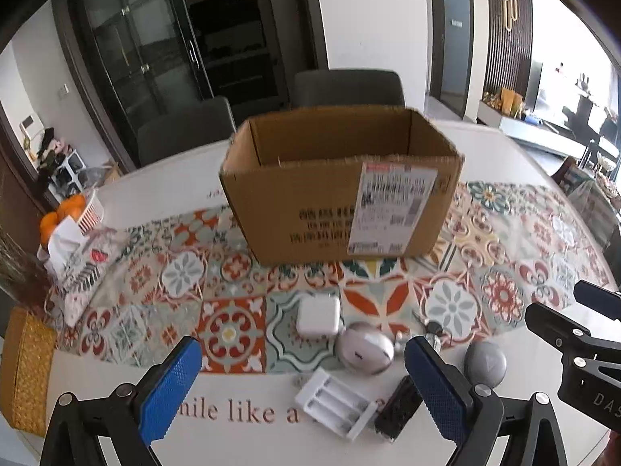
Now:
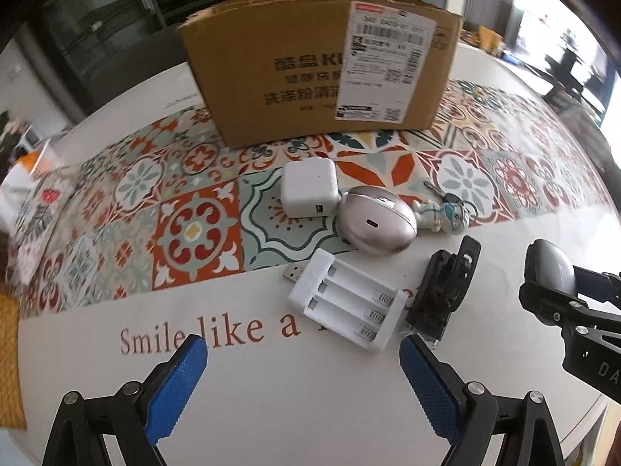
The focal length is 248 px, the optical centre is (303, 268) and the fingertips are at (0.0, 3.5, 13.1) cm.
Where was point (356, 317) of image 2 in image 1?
[339, 416]
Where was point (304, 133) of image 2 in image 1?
[322, 259]
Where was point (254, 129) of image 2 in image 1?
[281, 256]
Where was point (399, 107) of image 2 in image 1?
[401, 243]
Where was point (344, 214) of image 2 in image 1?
[340, 344]
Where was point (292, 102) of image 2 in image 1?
[312, 241]
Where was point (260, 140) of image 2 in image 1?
[286, 262]
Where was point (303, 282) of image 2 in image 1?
[305, 390]
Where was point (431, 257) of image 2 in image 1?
[403, 377]
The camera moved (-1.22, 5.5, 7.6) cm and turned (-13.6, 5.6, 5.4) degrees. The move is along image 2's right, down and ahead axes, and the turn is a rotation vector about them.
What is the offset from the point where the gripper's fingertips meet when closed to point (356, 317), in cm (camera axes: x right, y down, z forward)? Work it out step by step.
In image 1: (339, 416)
Lens distortion: too large to triangulate
Depth ≈ 16.9 cm
Right of the camera ≈ 3.8 cm
Down from the camera ≈ 3.4 cm
Offset = (right, down, depth) − fingertips = (3.8, 3.4, 16.9) − (0.0, 3.5, 13.1) = (3.8, -0.1, 3.8) cm
Would the fingertips close on that exact spot? no
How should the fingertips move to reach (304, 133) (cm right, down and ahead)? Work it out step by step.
In image 1: (322, 259)
Lens distortion: too large to triangulate
Depth ≈ 22.7 cm
Right of the camera ≈ 0.1 cm
Down from the camera ≈ -13.8 cm
Offset = (right, down, depth) − fingertips = (0.1, -13.8, 22.7) − (0.0, 3.5, 13.1) = (0.1, -17.3, 9.6) cm
Would the fingertips close on that exact spot? no
